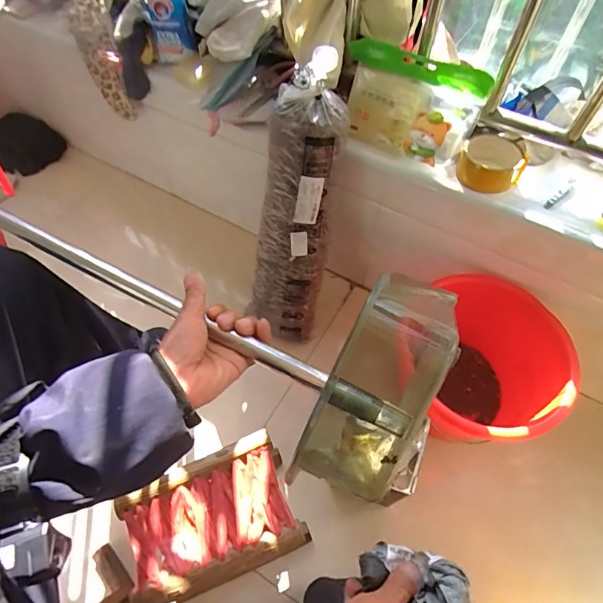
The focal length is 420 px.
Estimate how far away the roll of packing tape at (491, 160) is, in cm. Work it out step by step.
Edges: (456, 163), (527, 162)
Actual size: about 11.4 cm
Apparent size = sqrt((527 - 456)^2 + (163 - 162)^2) = 71 px
Distance from the camera = focal length * actual size / apparent size = 420 * 11.4 / 71 = 67.4 cm
